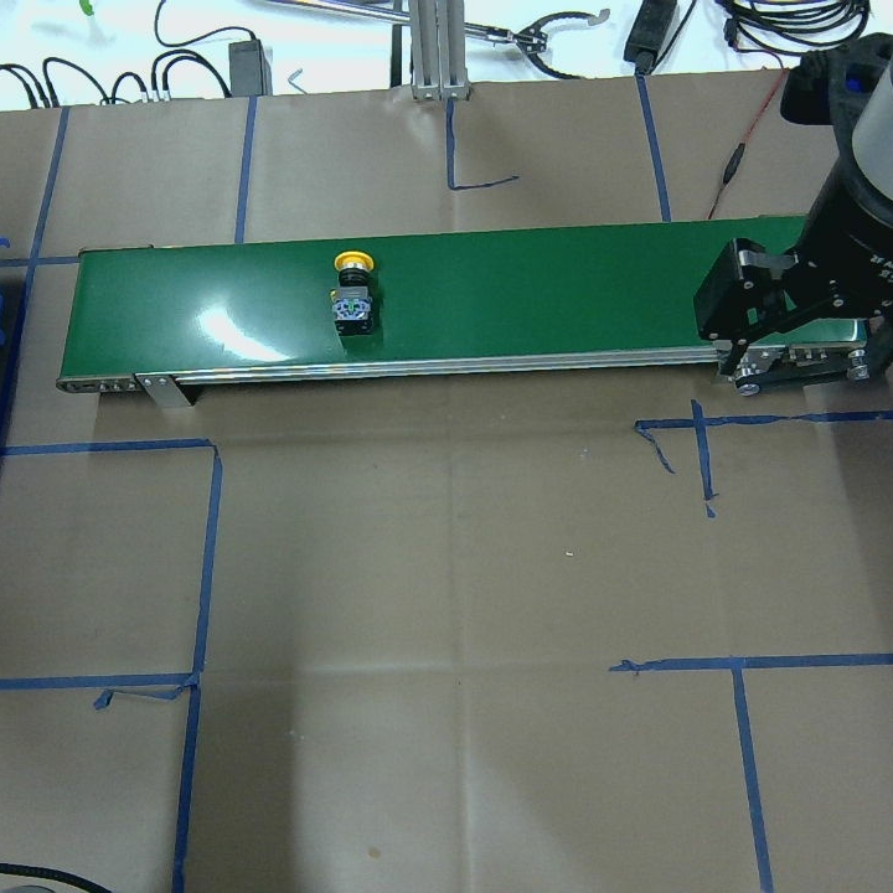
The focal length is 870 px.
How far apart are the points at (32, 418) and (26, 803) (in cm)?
38.2
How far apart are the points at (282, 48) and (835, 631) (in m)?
1.03
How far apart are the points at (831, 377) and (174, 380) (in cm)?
65.4
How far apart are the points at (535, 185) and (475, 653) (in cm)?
54.4
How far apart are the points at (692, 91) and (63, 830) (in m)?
1.03
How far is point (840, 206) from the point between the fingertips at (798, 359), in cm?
15.7
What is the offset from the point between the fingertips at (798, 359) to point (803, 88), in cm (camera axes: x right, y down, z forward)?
-4.0, -12.8, -10.2
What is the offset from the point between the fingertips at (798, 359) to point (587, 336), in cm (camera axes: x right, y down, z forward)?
-8.1, -5.1, 29.7
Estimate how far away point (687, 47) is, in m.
1.19
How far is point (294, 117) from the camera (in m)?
1.08
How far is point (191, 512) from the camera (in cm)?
86.7
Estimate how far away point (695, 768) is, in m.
0.74
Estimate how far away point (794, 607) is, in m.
0.80
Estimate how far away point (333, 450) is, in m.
0.88
